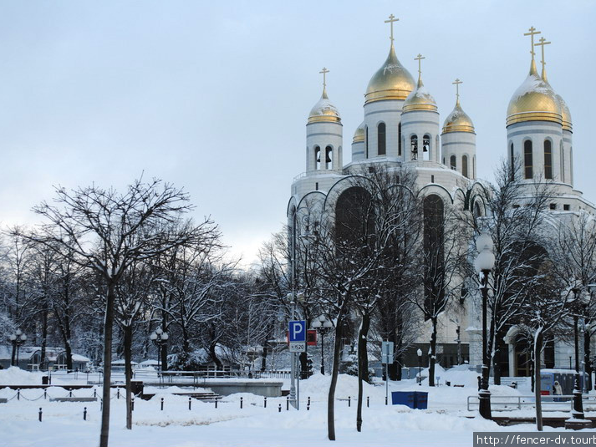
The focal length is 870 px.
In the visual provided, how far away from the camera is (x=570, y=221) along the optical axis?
54270 millimetres

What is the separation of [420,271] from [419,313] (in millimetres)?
15812

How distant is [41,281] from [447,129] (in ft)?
122

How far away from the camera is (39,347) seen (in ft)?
207

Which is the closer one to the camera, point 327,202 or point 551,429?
point 551,429

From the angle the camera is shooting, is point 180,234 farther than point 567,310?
No

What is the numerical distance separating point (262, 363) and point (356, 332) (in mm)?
6041

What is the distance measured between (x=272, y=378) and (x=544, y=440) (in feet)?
74.2

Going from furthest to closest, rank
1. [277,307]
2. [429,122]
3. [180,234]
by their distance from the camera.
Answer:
1. [429,122]
2. [277,307]
3. [180,234]

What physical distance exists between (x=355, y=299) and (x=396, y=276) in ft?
16.0

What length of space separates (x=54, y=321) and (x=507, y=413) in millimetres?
43318

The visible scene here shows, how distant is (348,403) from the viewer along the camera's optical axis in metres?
28.0

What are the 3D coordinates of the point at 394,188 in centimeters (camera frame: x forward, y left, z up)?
(4731, -527, 191)

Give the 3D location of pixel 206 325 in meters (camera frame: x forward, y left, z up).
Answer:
(51.41, 5.37, -6.01)

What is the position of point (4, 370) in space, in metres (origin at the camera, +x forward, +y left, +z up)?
(36.30, 12.19, -6.11)

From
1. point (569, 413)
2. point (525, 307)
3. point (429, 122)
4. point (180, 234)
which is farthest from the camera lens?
point (429, 122)

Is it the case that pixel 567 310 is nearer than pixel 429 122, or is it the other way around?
pixel 567 310

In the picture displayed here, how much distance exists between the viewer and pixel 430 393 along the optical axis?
35.1 m

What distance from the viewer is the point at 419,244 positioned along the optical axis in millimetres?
48271

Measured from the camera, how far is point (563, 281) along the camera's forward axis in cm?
4021

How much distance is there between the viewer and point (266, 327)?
52107 mm

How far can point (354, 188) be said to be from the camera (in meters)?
57.3

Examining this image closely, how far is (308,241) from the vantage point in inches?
2073
